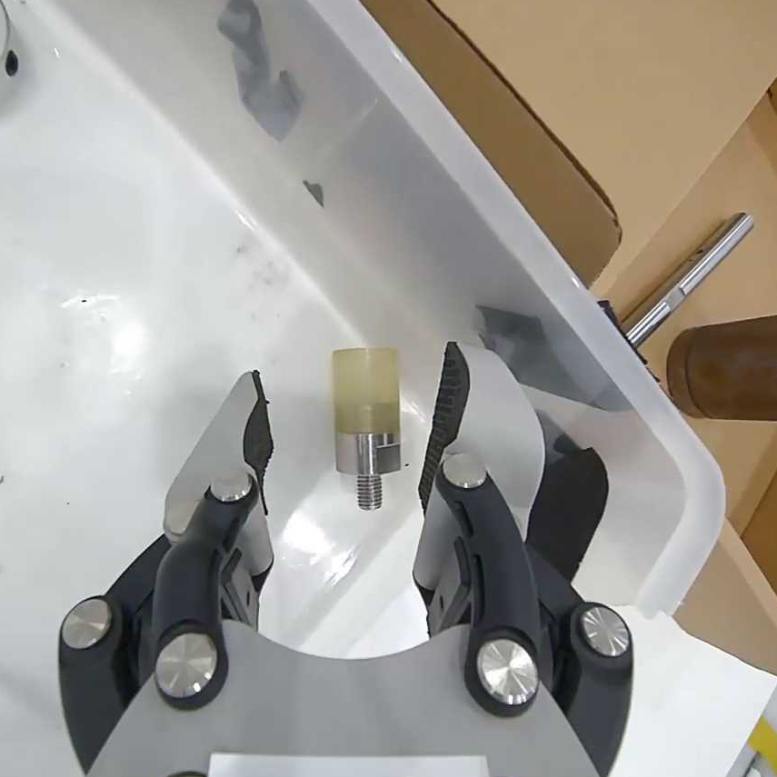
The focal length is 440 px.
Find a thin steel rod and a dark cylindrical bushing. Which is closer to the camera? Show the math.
Thin steel rod: at (694, 275), depth ≈ 23.6 cm
Dark cylindrical bushing: at (772, 366), depth ≈ 19.0 cm
Compare the depths: 19.0 < 23.6
Closer: dark cylindrical bushing
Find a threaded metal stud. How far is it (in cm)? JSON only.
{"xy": [364, 415], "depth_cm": 15.9}
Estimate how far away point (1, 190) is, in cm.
13.9
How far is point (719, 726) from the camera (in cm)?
25.6
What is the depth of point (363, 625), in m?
0.181
